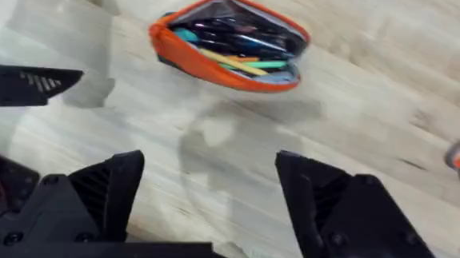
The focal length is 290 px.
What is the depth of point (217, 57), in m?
0.426
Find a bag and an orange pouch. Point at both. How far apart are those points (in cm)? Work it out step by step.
Bag: pixel (226, 40), depth ≈ 42.6 cm
Orange pouch: pixel (180, 53), depth ≈ 39.5 cm
Gap across the image ≈ 7.0 cm
Depth gap = 42.6 - 39.5 = 3.1 cm
Distance = √(gap across the image² + depth gap²) = √(7.0² + 3.1²) = 7.7 cm
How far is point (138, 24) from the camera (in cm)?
46.4
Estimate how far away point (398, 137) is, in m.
0.476
